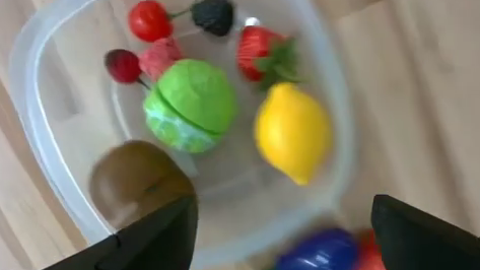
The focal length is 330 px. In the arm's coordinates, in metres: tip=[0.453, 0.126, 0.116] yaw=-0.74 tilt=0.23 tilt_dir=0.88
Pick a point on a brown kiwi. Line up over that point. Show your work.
Brown kiwi: at (138, 181)
Going straight down, the gripper lands at: (282, 172)
Offset right in the image: about -0.080 m
Offset up in the image: about -0.004 m
Image right, in the arm's axes = (cos(yaw), sin(yaw)) = (cos(-0.74), sin(-0.74)) = (0.738, -0.674)
Image up, in the arm's axes = (-sin(yaw), cos(yaw)) = (0.674, 0.738)
Move = offset right * image right + offset up * image up = -0.080 * (0.738, -0.674) + (-0.004) * (0.674, 0.738) = (-0.062, 0.051) m
New position = tip + move = (0.453, 0.126) + (-0.062, 0.051) = (0.391, 0.177) m
Length of the move = sqrt((-0.062)^2 + 0.051^2) = 0.080 m
Already lined up (within 0.02 m)? 0.080 >= 0.02, so no
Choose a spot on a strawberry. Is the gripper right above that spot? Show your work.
Strawberry: at (262, 52)
Going straight down, the gripper lands at: (282, 172)
Offset right in the image: about -0.011 m
Offset up in the image: about 0.067 m
Image right, in the arm's axes = (cos(yaw), sin(yaw)) = (cos(-0.74), sin(-0.74)) = (0.738, -0.674)
Image up, in the arm's axes = (-sin(yaw), cos(yaw)) = (0.674, 0.738)
Move = offset right * image right + offset up * image up = -0.011 * (0.738, -0.674) + 0.067 * (0.674, 0.738) = (0.037, 0.057) m
New position = tip + move = (0.453, 0.126) + (0.037, 0.057) = (0.490, 0.183) m
Length of the move = sqrt(0.037^2 + 0.057^2) = 0.068 m
Lined up (within 0.02 m)? 0.068 >= 0.02, so no
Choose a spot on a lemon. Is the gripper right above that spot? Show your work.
Lemon: at (292, 130)
Going straight down, the gripper lands at: (282, 172)
Offset right in the image: about 0.005 m
Offset up in the image: about 0.024 m
Image right, in the arm's axes = (cos(yaw), sin(yaw)) = (cos(-0.74), sin(-0.74)) = (0.738, -0.674)
Image up, in the arm's axes = (-sin(yaw), cos(yaw)) = (0.674, 0.738)
Move = offset right * image right + offset up * image up = 0.005 * (0.738, -0.674) + 0.024 * (0.674, 0.738) = (0.020, 0.014) m
New position = tip + move = (0.453, 0.126) + (0.020, 0.014) = (0.473, 0.140) m
Length of the move = sqrt(0.020^2 + 0.014^2) = 0.024 m
Lined up (within 0.02 m)? 0.024 >= 0.02, so no
